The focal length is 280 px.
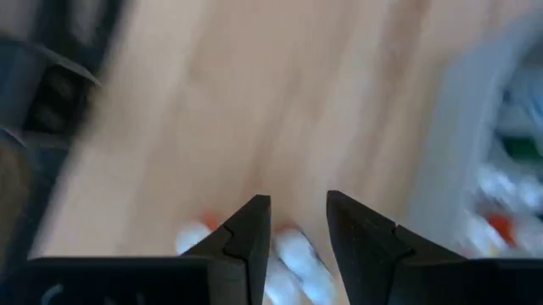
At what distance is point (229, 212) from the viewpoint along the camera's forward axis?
0.572 ft

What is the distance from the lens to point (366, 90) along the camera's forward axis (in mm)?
180

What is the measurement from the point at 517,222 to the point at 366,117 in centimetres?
10.4

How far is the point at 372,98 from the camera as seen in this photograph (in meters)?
0.18

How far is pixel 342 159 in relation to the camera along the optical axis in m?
0.18

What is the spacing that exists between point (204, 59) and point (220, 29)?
21mm

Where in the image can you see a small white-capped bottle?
(292, 248)

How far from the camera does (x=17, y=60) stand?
0.378 ft

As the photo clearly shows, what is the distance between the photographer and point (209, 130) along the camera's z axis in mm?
172

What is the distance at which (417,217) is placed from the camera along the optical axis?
0.553ft

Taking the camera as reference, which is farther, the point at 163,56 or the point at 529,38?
the point at 163,56

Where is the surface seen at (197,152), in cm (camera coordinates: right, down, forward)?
(-4.7, -0.1, 17.2)

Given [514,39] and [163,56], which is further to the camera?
[163,56]

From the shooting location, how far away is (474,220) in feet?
0.47

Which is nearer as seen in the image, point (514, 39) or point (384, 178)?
point (514, 39)

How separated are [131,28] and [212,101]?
6.6 cm

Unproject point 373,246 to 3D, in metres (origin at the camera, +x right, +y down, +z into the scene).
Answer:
(0.025, 0.023, 0.067)

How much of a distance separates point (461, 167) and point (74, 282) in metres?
0.15
